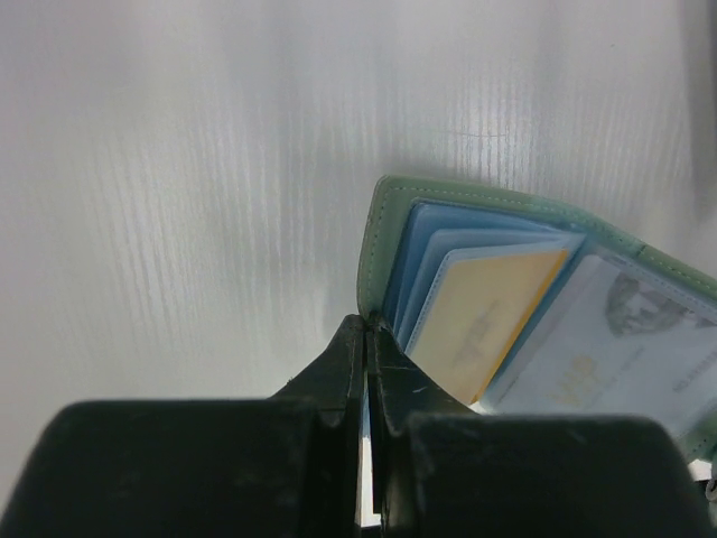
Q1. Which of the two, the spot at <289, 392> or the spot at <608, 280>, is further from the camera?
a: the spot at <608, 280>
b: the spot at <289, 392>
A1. a

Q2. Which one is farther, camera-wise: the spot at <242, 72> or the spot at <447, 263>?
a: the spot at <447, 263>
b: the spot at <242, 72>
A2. b

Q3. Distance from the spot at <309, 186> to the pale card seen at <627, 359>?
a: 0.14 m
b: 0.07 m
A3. a

